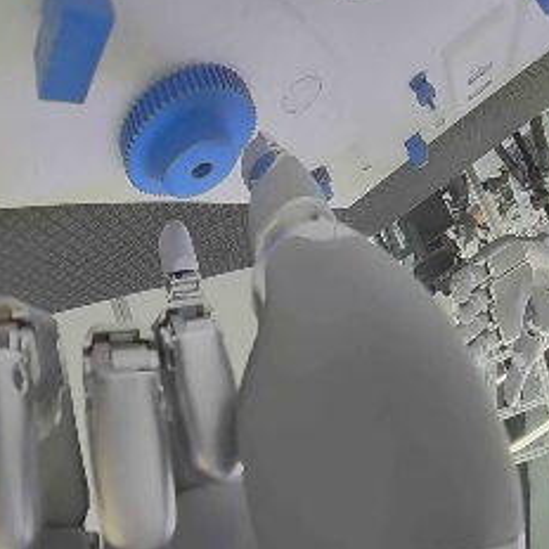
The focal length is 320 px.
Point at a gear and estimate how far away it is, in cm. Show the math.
Pixel: (190, 126)
Endpoints: (133, 185), (240, 78)
Size in pixels = sqrt((240 - 133)**2 + (185 - 78)**2) = 151 px
True size ~ 5.8 cm
Distance from the camera = focal length * true size / size in pixels = 320 * 5.8 / 151 = 12.3 cm
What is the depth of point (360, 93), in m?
0.180
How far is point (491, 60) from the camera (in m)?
0.189
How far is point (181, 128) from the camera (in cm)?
11.4
